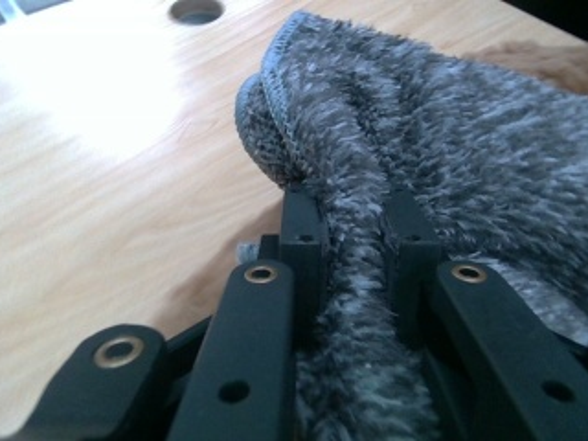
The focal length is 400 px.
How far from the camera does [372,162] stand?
105 millimetres

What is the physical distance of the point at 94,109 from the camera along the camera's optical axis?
0.997 ft

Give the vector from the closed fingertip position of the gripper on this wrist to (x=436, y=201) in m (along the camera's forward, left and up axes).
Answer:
(0.000, -0.024, 0.008)

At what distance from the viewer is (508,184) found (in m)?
0.098

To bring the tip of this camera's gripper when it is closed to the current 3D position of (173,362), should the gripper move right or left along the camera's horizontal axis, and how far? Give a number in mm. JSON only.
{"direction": "left", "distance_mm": 37}

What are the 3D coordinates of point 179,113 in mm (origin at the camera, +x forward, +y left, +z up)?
(302, 85, 80)

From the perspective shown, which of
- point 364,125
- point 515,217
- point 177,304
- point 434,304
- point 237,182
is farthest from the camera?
point 237,182

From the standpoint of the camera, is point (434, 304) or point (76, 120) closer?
point (434, 304)

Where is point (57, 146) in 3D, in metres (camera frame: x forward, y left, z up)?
(0.283, 0.162, 0.051)

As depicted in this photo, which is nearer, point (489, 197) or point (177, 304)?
point (489, 197)

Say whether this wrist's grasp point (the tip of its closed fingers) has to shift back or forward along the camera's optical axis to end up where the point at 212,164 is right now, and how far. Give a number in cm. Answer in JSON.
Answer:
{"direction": "forward", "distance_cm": 16.4}

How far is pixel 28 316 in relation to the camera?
21.7 cm

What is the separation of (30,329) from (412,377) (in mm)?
212

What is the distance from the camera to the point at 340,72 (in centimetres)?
13.3

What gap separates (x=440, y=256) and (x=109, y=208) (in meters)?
0.226

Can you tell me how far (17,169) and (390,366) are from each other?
0.286 metres

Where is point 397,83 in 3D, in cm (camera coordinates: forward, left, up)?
(13.4, -3.6, 4.7)

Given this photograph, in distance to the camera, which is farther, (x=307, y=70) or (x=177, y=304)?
(x=177, y=304)

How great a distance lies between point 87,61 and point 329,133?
1.001 ft

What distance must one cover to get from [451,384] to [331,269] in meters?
0.036

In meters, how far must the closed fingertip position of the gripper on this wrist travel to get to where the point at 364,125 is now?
0.033

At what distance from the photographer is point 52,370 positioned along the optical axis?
203 millimetres

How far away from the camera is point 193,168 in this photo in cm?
27.3

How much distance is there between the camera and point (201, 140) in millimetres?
287

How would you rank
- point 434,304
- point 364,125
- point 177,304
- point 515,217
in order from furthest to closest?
point 177,304, point 364,125, point 515,217, point 434,304

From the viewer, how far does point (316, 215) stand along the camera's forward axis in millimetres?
96

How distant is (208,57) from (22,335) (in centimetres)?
24.3
